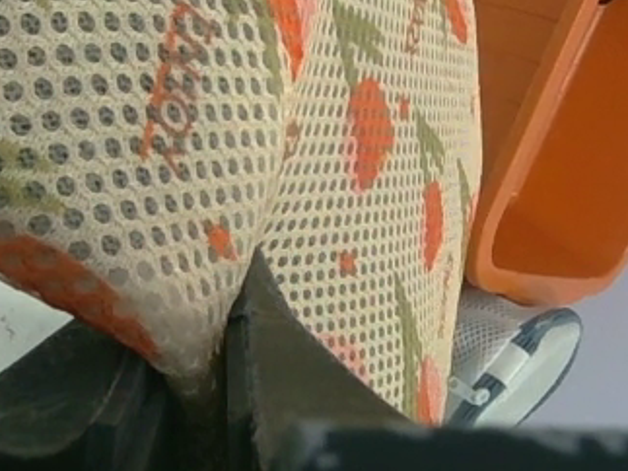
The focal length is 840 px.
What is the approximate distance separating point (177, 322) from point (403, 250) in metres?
0.101

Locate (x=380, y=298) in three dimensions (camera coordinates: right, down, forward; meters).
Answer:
(0.013, 0.013, 0.182)

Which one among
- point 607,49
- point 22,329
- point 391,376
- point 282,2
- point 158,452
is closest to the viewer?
point 158,452

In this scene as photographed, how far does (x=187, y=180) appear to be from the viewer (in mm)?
96

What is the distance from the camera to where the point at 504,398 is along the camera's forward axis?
1.687ft

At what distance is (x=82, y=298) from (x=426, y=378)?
132 millimetres

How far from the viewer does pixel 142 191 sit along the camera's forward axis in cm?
9.2

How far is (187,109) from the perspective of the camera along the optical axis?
0.096 m

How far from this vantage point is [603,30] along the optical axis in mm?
711

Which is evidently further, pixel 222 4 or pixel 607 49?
pixel 607 49

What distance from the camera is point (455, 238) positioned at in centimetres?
22.2

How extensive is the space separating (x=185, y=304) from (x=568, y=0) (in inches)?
16.67

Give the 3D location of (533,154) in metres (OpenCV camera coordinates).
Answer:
(0.186, -0.070, 0.737)

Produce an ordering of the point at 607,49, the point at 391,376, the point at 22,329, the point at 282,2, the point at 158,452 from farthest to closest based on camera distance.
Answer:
the point at 607,49
the point at 22,329
the point at 391,376
the point at 282,2
the point at 158,452

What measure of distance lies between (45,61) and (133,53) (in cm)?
1.1

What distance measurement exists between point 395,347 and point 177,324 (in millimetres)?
100

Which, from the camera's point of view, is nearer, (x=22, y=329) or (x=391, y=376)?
(x=391, y=376)

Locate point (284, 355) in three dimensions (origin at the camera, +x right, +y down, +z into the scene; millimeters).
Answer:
(-3, 13, 93)

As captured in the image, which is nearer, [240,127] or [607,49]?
[240,127]

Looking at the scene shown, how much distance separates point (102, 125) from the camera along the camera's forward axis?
0.088 m

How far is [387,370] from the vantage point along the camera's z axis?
18.7cm

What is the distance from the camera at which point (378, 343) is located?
7.21 inches

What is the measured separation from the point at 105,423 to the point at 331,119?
91mm
